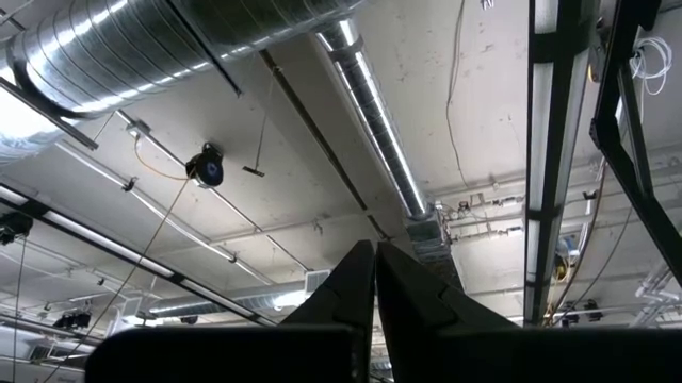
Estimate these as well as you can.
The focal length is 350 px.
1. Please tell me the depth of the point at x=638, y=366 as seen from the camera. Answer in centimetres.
3.6 cm
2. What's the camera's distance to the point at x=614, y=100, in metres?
0.857 m
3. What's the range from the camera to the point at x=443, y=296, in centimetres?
6.9 cm
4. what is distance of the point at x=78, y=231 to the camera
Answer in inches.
95.3 in
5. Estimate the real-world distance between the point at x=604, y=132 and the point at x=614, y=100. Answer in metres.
0.086 m
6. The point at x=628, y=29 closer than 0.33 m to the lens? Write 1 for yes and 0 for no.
0
